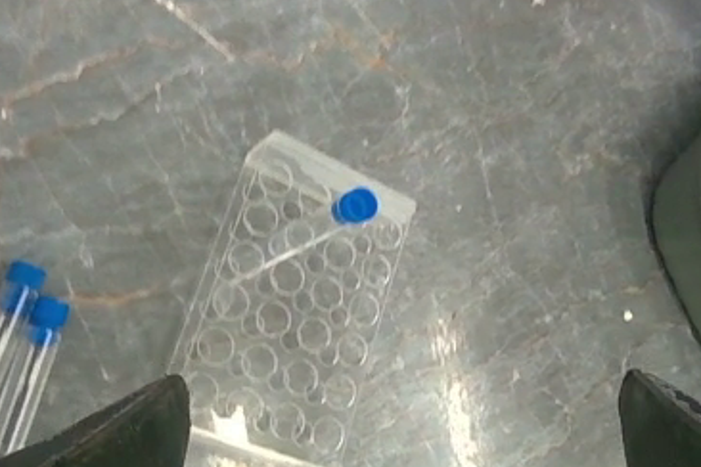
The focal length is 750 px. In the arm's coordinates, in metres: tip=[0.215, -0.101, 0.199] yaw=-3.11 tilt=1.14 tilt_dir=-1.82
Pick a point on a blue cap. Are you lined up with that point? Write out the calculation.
Blue cap: at (355, 207)
Spot straight below the gripper: (169, 411)
Offset right in the picture ≈ 0.043 m
Offset up in the picture ≈ 0.072 m
Picture right, in the arm's axes = (cos(yaw), sin(yaw)) = (cos(-3.11), sin(-3.11)) = (-1.000, -0.032)
Picture up, in the arm's axes = (-sin(yaw), cos(yaw)) = (0.032, -1.000)
Move = offset right × picture right + offset up × picture up = 0.043 × (-1.000, -0.032) + 0.072 × (0.032, -1.000) = (-0.041, -0.073) m
Target = tip + move = (0.215, -0.101) + (-0.041, -0.073) = (0.174, -0.174) m
Length of the move = √((-0.041)² + (-0.073)²) = 0.084 m
Lined up (within 0.02 m)? 0.084 ≥ 0.02, so no
